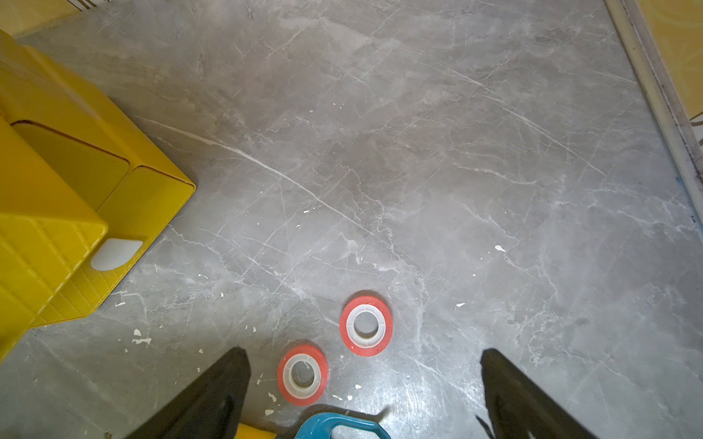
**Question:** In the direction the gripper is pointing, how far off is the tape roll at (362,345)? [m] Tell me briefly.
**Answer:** 0.109m ahead.

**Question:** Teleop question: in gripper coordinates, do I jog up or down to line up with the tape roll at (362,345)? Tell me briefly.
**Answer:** Go down.

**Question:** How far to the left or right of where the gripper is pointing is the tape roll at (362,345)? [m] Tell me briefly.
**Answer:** Should be 0.002m right.

